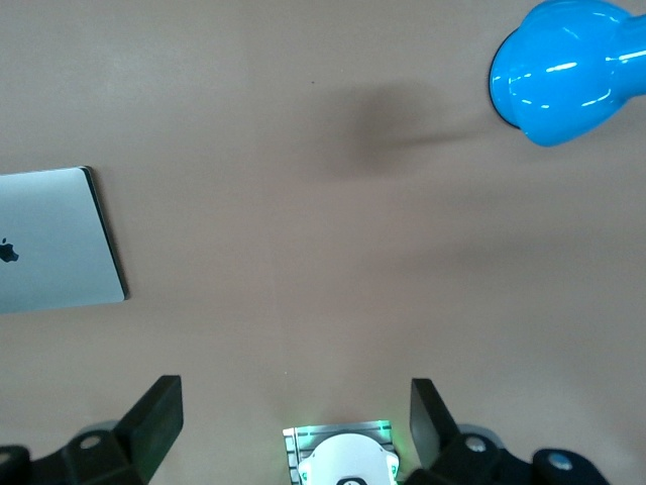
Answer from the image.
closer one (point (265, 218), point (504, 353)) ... point (265, 218)
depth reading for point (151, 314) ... 62.6 cm
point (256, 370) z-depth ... 66.6 cm
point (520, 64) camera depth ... 32.0 cm
